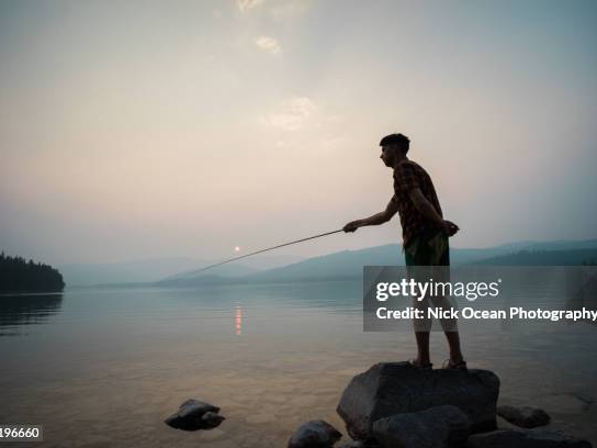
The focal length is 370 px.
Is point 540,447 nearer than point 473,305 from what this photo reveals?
Yes

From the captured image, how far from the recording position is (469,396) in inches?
198

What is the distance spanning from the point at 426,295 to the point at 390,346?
8325mm

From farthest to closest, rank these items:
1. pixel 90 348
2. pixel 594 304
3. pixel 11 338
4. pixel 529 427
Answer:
pixel 594 304, pixel 11 338, pixel 90 348, pixel 529 427

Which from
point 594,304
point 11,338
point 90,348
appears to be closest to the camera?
point 90,348

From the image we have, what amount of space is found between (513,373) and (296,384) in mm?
4812

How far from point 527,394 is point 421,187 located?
15.0 feet

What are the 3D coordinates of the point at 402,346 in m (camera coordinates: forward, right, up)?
(12.40, 3.45, -4.07)

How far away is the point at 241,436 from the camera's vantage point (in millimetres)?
5146

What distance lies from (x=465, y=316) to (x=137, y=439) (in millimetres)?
22182

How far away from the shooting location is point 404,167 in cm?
505

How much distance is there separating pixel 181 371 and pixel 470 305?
98.0 feet

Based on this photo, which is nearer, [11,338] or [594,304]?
[11,338]

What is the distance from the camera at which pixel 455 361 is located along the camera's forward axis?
5.11 metres

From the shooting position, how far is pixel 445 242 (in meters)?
5.00

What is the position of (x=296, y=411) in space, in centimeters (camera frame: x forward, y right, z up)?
(613, -2, -306)

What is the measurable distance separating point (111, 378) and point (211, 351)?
12.2 feet

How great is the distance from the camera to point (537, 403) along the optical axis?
608 centimetres

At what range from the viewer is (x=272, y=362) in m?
10.3

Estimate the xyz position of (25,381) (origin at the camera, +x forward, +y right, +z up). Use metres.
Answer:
(9.17, -6.62, -3.83)

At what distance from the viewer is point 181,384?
8.16 metres

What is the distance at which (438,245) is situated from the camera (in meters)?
4.90

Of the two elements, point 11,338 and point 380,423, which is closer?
point 380,423
